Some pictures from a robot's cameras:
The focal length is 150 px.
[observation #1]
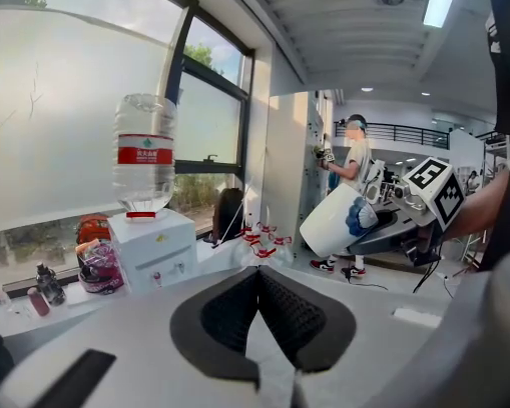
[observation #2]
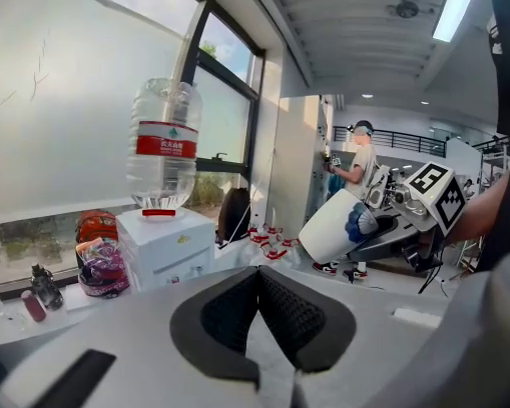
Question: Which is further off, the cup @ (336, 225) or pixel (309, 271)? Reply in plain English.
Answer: Pixel (309, 271), I'd say.

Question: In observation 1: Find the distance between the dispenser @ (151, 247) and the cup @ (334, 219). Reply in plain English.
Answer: Around 22.2 inches, point to point.

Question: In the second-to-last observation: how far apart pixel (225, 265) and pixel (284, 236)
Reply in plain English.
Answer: Straight line: 25.5 inches.

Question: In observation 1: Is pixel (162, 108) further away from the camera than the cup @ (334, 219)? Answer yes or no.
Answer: Yes.

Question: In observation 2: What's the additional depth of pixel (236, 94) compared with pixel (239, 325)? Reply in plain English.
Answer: That's about 46.6 inches.

